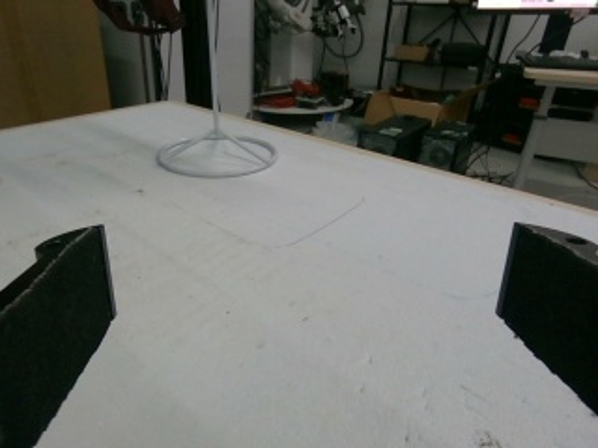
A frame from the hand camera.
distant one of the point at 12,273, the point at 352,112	point at 352,112
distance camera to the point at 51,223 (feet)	1
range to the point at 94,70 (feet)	6
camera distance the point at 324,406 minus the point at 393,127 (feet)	-5
